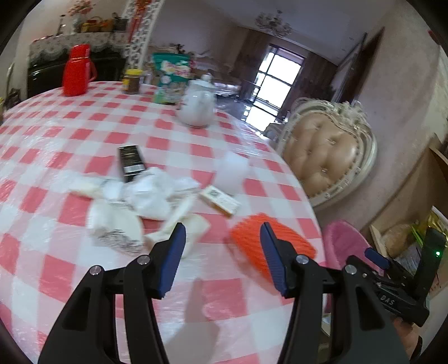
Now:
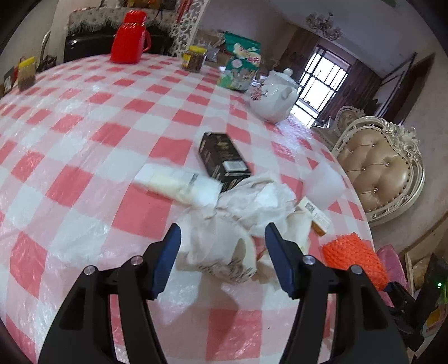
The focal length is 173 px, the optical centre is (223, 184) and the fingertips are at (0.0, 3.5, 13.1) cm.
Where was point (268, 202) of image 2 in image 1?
[141, 188]
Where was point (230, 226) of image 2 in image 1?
[115, 209]
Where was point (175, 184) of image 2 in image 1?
[91, 188]
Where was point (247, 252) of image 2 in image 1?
[131, 227]
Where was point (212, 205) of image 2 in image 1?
[114, 199]
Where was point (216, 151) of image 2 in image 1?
[123, 160]
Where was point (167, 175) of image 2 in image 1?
[88, 183]
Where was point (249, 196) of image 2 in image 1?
[131, 187]
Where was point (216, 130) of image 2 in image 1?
[132, 144]
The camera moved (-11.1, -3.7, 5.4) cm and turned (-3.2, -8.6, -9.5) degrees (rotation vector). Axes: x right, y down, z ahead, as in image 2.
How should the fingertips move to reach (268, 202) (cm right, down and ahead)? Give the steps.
In image 1: (141, 188)
Lens distortion: too large to triangulate
Estimated depth ~ 15.9 cm
Right of the camera = (x - centre x) * depth / focal length = (268 - 223) * 15.9 / 173 = 4.1 cm
Down from the camera = (y - centre y) * depth / focal length = (202 - 184) * 15.9 / 173 = 1.7 cm
From the fingertips = (right, down, depth) - fingertips = (4.1, 1.7, 15.9) - (0.0, 3.5, 13.1) = (4.1, -1.8, 2.8) cm
Would the fingertips close on that exact spot? no
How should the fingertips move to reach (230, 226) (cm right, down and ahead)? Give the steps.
In image 1: (115, 209)
Lens distortion: too large to triangulate
Estimated depth ~ 13.8 cm
Right of the camera = (x - centre x) * depth / focal length = (230 - 223) * 13.8 / 173 = 0.6 cm
Down from the camera = (y - centre y) * depth / focal length = (226 - 184) * 13.8 / 173 = 3.4 cm
From the fingertips = (right, down, depth) - fingertips = (0.6, 3.4, 13.8) - (0.0, 3.5, 13.1) = (0.6, -0.1, 0.7) cm
Would the fingertips close on that exact spot? maybe
